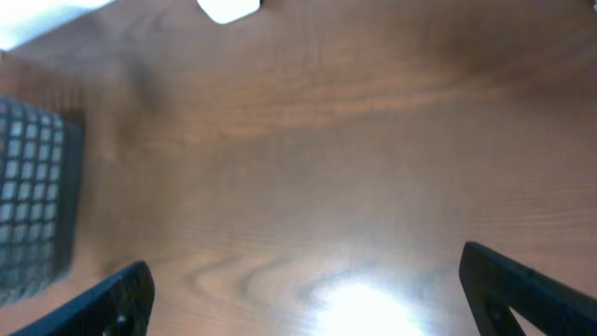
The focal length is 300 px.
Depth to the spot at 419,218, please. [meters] approx. 0.348 meters
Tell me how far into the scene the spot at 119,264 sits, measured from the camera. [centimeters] approx. 54.3 centimeters
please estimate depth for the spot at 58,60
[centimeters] approx. 71.8 centimeters
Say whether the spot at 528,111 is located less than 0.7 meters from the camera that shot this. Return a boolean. true
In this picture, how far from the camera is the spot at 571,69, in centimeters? approx. 30.7 centimeters
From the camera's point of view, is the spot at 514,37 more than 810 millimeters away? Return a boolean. false
